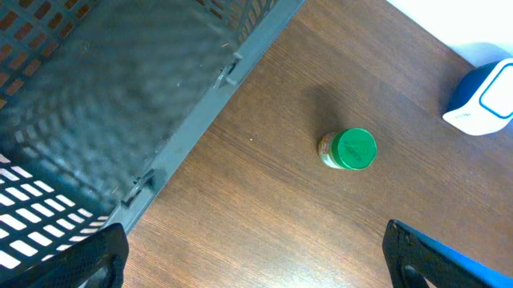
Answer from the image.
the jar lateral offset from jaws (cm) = 14.2 to the right
